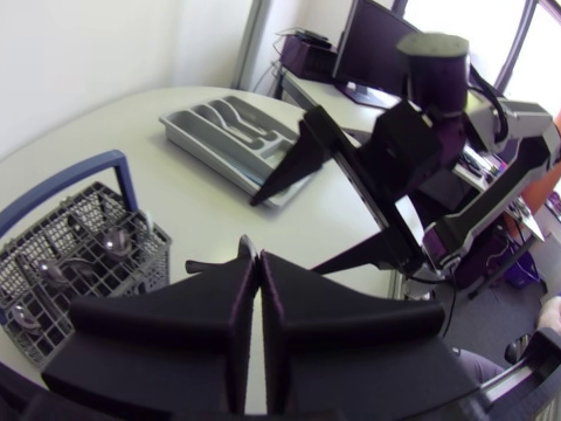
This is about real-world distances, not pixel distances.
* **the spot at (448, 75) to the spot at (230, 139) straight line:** 0.51 m
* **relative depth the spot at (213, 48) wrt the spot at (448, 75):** 0.84 m
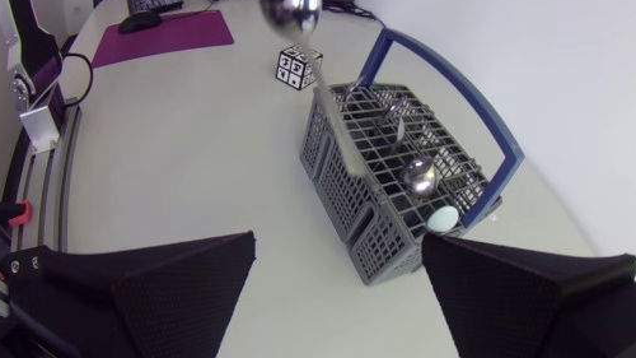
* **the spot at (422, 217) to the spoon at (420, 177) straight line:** 0.04 m
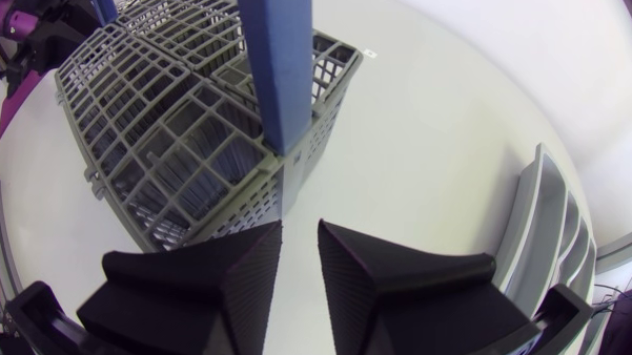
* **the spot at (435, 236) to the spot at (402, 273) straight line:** 0.20 m
